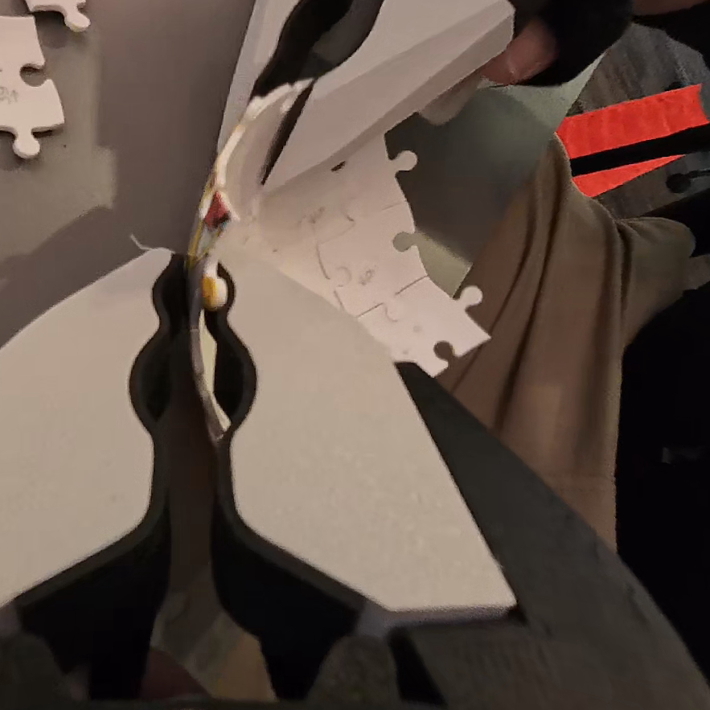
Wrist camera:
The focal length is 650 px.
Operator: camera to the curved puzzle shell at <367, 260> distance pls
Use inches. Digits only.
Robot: 7.5
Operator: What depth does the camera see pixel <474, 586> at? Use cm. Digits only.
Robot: 7.2
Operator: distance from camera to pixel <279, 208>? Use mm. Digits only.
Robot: 169
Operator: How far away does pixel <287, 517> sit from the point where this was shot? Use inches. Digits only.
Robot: 2.9
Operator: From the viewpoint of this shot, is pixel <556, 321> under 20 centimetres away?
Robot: no
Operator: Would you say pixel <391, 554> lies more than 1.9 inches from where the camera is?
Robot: yes
